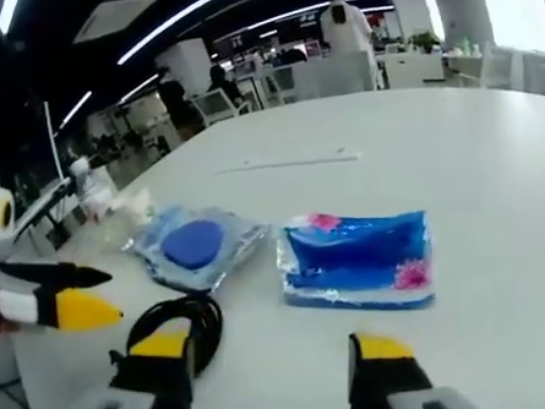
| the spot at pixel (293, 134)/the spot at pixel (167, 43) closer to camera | the spot at pixel (293, 134) |
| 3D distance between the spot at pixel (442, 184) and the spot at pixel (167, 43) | 615.1 centimeters |
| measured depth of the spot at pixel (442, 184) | 27.7 centimeters |
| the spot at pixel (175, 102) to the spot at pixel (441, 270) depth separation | 308.7 centimeters |
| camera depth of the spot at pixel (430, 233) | 22.1 centimeters |
